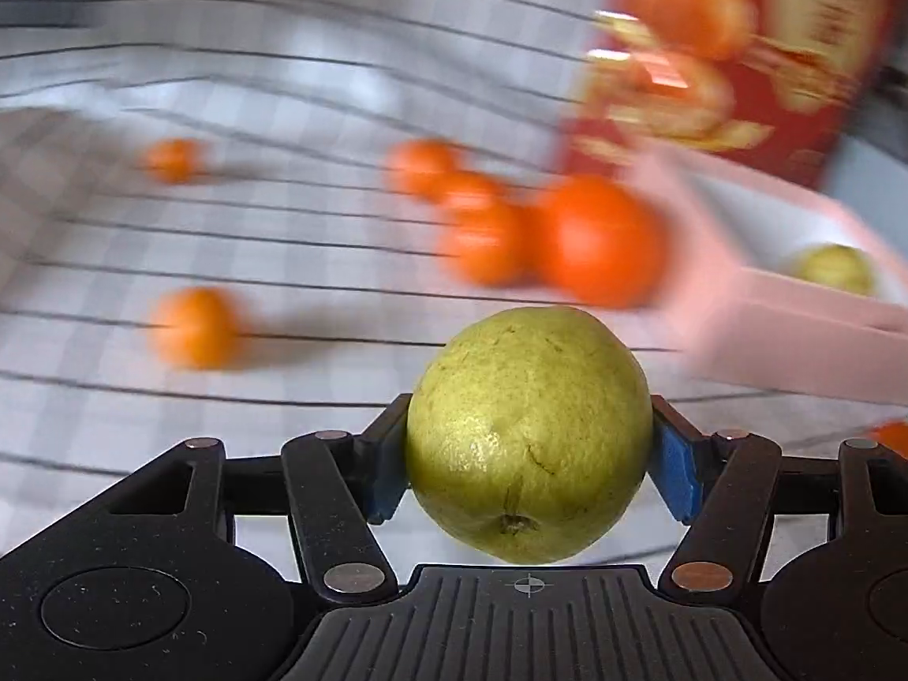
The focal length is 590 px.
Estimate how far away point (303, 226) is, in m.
0.32
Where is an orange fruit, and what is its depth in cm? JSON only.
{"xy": [194, 321], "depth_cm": 19.5}
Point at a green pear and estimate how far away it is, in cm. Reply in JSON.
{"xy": [532, 413], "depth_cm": 10.8}
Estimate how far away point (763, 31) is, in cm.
43.0
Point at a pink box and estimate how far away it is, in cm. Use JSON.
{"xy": [751, 325], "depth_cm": 29.0}
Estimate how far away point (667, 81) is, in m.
0.45
